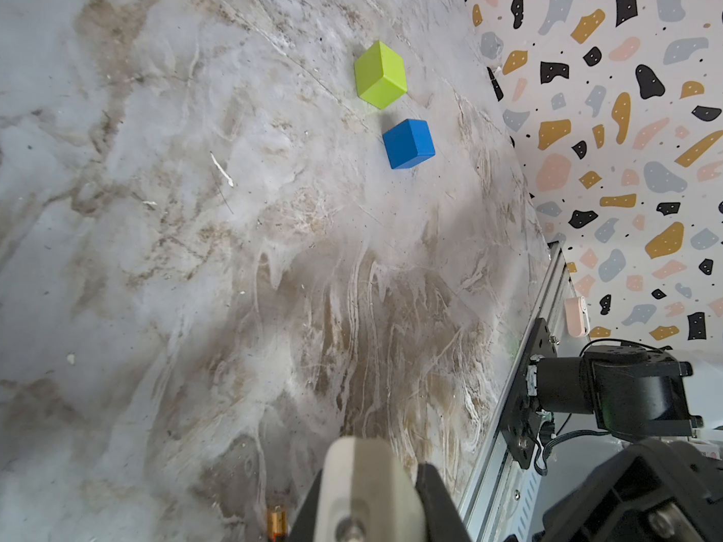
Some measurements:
Suppose the picture is drawn on a screen starting at its top row. Which shows up first, the battery located at (274, 513) or the blue cube located at (407, 141)?
the blue cube
Which of the battery located at (274, 513) or the blue cube located at (407, 141) does not have the other one to its left, from the camera's view?
the battery
If tape were laid horizontally from the left edge of the picture, which would it reach using less tape, the blue cube located at (407, 141) or the battery located at (274, 513)?
the battery
A rangefinder aimed at the battery located at (274, 513) accidentally measured the green cube located at (380, 71) instead. Is the resulting reading for the battery located at (274, 513) too low or too high?
too high
Moving straight at a fixed speed, which of the green cube located at (380, 71) or the battery located at (274, 513) would take the camera fewer seconds to touch?
the battery
